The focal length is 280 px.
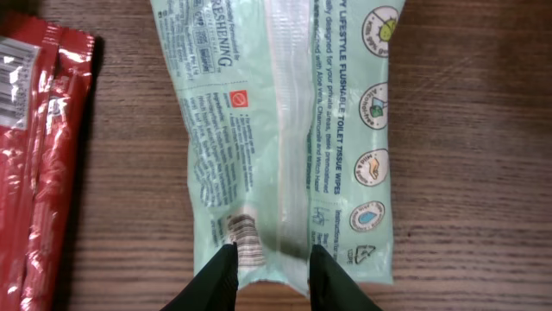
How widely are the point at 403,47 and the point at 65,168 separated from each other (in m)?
0.143

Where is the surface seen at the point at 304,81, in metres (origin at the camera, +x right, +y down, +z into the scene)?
(0.010, -0.024, 0.091)

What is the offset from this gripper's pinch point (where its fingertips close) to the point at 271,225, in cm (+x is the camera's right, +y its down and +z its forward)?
(-0.1, -0.9, 1.0)

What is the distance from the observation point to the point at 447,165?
116mm

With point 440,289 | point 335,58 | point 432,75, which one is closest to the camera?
point 335,58

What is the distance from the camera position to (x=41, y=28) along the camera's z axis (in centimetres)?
10.5

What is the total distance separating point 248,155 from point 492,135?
0.326ft

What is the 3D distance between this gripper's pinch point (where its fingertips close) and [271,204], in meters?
0.019

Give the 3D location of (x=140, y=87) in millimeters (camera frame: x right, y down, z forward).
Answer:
(-54, -27, 112)

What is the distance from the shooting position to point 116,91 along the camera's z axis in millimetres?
113

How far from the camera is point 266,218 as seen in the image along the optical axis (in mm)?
105

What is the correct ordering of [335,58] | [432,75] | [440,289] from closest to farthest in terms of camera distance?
[335,58], [432,75], [440,289]

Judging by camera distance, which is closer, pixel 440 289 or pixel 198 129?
pixel 198 129

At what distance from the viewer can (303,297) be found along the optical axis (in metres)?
0.132

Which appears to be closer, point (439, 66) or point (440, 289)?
point (439, 66)

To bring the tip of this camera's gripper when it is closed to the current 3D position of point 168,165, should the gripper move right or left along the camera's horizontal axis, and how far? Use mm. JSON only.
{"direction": "left", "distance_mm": 44}

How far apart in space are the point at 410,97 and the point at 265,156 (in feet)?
0.206

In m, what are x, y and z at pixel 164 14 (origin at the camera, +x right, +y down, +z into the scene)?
(-0.036, -0.047, 0.092)

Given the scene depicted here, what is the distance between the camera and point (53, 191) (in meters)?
0.113

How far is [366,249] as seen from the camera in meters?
0.105

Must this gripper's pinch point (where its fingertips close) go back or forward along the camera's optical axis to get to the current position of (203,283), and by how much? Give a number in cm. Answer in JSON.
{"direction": "back", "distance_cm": 2.9}

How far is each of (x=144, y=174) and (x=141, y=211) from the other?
17mm

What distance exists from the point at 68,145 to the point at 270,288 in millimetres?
107

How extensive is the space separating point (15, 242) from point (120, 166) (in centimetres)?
5.2

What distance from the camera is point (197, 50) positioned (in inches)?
3.64

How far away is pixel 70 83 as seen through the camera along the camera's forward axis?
0.107 meters

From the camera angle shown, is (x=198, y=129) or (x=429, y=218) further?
(x=429, y=218)
